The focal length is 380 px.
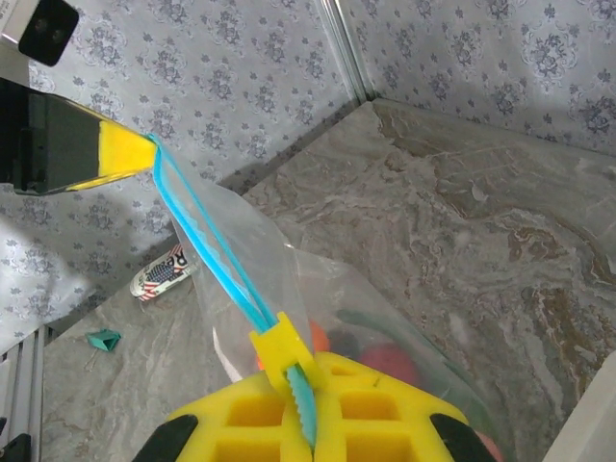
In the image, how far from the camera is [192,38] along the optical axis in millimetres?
574

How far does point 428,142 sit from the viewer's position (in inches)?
21.86

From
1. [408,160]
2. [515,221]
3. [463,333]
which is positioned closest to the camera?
[463,333]

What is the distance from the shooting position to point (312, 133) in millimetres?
758

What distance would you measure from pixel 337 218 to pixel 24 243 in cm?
48.5

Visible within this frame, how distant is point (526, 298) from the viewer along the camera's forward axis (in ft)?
1.127

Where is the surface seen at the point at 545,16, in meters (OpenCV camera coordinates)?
(0.249, -0.227, 0.393)

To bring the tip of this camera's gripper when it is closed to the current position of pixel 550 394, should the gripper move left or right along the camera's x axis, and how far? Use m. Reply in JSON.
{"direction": "right", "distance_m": 0.184}

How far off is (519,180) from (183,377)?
1.508 ft

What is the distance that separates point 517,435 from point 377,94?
632 millimetres

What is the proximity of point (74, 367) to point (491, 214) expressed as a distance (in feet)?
1.948

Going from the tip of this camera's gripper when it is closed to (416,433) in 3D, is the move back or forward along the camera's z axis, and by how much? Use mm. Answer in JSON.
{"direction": "back", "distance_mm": 35}

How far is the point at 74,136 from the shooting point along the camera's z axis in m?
0.230

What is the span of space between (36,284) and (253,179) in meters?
0.409

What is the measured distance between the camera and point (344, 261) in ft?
1.525

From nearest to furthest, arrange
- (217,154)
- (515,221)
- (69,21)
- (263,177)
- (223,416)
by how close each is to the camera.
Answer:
(223,416), (69,21), (515,221), (217,154), (263,177)

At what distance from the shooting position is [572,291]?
1.085 feet

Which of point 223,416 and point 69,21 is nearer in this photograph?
point 223,416

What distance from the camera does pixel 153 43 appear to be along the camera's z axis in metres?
0.552

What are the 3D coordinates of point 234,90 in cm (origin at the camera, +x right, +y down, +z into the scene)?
(-12.9, -24.1, 64.3)

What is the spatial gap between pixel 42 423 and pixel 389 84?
2.450 ft

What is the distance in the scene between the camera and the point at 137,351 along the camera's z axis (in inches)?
19.86

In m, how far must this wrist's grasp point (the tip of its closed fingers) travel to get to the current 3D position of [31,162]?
0.239

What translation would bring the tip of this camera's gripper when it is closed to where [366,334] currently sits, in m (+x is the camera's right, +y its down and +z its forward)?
(0.056, 0.069, 0.287)

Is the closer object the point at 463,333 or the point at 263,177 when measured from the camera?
the point at 463,333

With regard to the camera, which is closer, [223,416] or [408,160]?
[223,416]

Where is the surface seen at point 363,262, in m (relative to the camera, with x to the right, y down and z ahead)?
(0.065, 0.037, 0.452)
